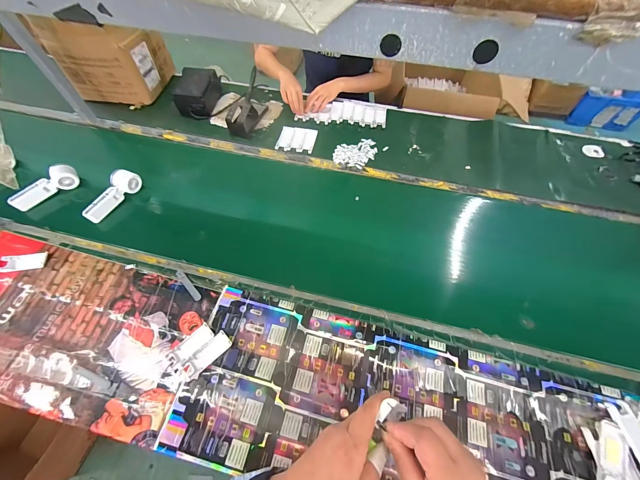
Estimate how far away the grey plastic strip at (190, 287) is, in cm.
65.7
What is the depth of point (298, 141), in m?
0.91
